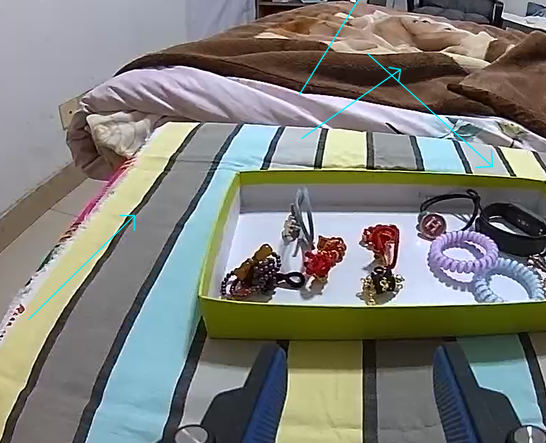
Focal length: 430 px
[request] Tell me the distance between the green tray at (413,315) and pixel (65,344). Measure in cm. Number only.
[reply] 22.0
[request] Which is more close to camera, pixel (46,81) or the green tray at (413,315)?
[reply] green tray at (413,315)
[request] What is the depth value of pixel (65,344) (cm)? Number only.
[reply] 25.1
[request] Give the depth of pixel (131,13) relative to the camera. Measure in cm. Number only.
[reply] 150.0
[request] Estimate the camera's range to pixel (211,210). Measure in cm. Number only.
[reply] 36.9
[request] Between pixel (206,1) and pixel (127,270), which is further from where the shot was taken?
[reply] pixel (206,1)
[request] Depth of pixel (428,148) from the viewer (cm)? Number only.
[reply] 44.4
